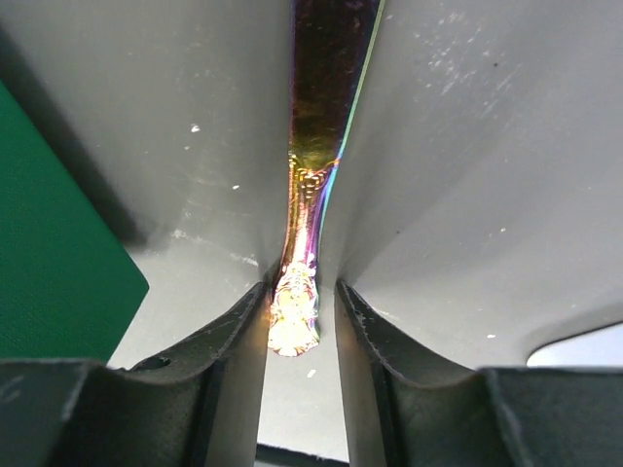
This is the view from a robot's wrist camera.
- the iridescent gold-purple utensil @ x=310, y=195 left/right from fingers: right: 0.3 cm
